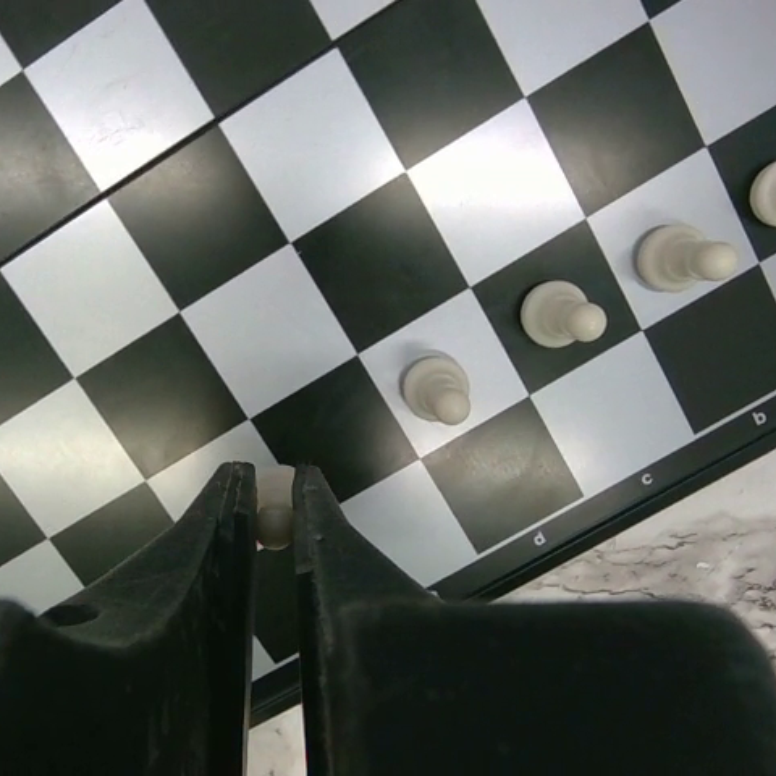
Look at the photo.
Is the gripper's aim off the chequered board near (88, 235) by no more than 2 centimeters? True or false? false
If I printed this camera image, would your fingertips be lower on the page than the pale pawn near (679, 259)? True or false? true
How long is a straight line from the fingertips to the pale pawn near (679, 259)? ~10.3 centimeters
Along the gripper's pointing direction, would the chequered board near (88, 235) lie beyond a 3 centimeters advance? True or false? true
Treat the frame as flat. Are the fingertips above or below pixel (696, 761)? above
